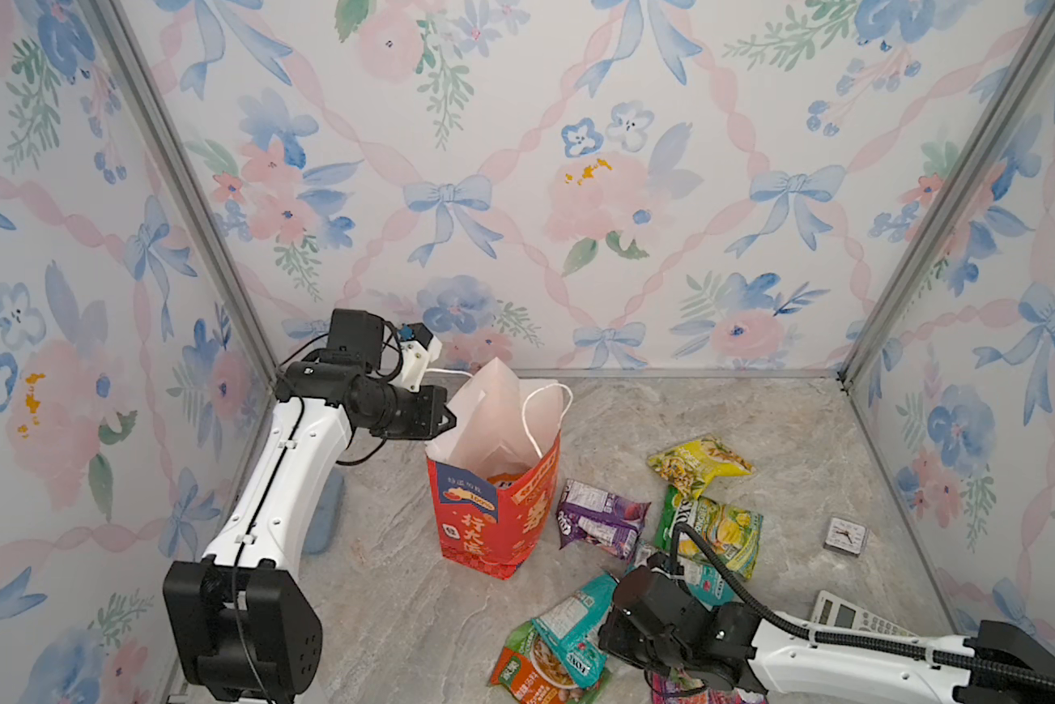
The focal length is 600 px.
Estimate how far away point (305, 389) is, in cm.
58.5
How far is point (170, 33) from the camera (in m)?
0.794
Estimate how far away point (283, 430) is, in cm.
55.1
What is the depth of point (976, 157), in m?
0.892
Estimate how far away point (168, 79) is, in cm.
83.6
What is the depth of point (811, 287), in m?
1.118
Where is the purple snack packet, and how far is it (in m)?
(604, 521), 0.971 m
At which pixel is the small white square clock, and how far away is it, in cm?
(843, 537), 97.2 cm
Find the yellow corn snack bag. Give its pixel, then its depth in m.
(691, 467), 1.043 m
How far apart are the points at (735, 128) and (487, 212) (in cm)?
40.1
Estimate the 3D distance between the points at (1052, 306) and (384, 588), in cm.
100.7
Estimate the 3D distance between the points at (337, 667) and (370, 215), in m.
0.713
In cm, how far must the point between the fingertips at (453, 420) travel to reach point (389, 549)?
27.9
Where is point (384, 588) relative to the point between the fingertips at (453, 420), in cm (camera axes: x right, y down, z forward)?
-11.7, 25.8, 9.7
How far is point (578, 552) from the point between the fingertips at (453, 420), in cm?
31.4
